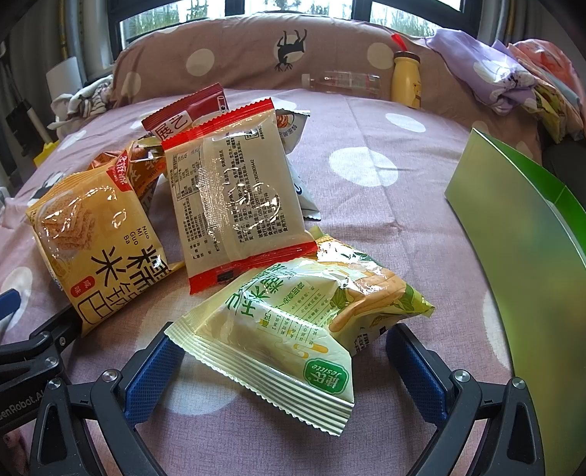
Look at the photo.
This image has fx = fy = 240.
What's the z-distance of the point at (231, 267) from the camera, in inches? 4.4 inches
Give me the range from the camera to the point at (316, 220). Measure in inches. 6.0 inches
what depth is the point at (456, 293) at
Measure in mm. 118 millimeters
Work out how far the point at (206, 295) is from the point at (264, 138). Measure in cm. 8.6 centimeters
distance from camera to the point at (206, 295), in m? 0.113 meters
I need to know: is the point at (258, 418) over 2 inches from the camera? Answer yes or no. Yes
